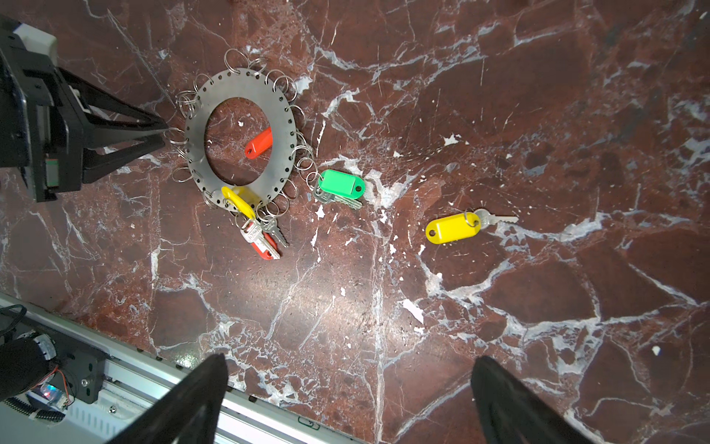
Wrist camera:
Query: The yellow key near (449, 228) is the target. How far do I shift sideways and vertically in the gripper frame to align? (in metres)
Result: It's 0.100 metres to the right and 0.022 metres down.
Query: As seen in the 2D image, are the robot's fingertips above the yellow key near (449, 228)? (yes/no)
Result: No.
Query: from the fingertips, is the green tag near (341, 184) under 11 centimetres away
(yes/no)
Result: no
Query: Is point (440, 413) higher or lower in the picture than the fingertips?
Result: Point (440, 413) is lower in the picture.
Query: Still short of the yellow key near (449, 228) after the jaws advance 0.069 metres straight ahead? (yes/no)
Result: yes
